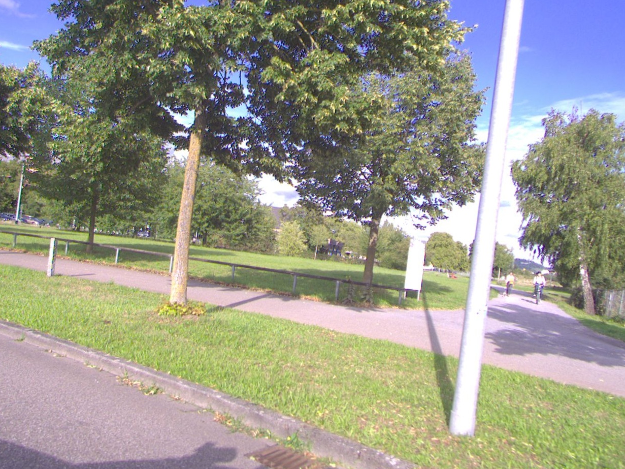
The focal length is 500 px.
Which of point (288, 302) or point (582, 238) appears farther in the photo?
point (582, 238)

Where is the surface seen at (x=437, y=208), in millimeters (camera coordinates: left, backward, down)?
(-4365, -18067, -879)

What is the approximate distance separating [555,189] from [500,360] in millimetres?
25246

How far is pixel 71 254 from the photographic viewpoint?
57.7 feet

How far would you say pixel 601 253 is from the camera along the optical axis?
98.3 ft

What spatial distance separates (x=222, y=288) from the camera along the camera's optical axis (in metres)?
14.4

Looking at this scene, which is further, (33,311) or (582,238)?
(582,238)

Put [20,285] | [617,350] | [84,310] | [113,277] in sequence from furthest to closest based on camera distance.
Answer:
[113,277] > [617,350] > [20,285] > [84,310]

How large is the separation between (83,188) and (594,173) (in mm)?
27491

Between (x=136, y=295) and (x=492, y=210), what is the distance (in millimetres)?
8404

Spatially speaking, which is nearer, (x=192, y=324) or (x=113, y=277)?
(x=192, y=324)

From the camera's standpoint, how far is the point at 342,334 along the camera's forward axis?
9098 mm

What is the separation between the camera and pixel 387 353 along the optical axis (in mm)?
7970

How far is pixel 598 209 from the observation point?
96.1 feet

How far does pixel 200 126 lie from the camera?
27.6 ft

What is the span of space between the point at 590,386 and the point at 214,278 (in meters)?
10.9

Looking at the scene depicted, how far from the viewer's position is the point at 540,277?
30087mm

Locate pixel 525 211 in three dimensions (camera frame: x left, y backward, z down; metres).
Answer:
(-12.35, -30.33, -1.29)

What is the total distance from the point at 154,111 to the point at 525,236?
96.1 ft

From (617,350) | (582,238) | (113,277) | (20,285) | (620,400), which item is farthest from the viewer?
(582,238)

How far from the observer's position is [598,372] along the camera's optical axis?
869 cm

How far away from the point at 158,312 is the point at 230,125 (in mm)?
3565

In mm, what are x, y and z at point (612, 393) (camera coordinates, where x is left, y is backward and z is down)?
(-4134, -7201, 2117)
